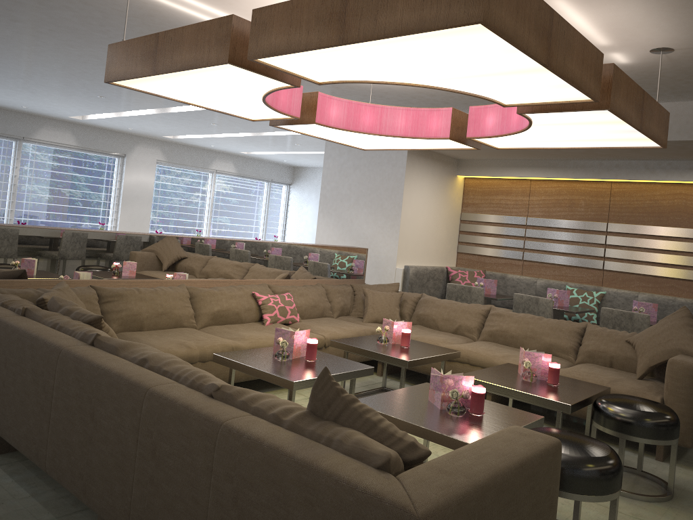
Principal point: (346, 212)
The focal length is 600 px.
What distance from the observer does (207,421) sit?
1.72 m

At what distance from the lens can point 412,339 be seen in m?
4.75

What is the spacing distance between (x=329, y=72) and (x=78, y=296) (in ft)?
6.92

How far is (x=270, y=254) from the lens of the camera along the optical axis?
5157mm

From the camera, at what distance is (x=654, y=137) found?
3506 millimetres

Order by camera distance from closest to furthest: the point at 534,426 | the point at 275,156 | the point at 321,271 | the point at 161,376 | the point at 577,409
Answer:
1. the point at 161,376
2. the point at 534,426
3. the point at 577,409
4. the point at 321,271
5. the point at 275,156

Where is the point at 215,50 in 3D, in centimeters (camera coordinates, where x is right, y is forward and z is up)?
(-61, 280, 76)

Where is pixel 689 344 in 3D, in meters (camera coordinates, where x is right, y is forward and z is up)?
(2.13, 3.72, -0.82)

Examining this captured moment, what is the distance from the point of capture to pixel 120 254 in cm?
411

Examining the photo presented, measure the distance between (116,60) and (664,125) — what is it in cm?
329

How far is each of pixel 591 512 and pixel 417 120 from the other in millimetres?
2667

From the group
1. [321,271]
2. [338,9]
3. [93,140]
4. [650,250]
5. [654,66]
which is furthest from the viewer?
[93,140]

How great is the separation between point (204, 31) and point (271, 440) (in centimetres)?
202

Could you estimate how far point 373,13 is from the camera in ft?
7.19

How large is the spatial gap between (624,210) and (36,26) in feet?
18.9

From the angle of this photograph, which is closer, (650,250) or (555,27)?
(555,27)

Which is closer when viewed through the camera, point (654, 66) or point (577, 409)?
point (577, 409)

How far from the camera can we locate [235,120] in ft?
27.0

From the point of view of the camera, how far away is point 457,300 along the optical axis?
5817 mm

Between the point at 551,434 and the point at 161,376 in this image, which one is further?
the point at 551,434

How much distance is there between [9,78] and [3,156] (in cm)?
324

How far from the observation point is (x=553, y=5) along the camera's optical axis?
3.22 m

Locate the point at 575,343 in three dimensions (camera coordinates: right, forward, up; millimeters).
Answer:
(1697, 4432, -968)
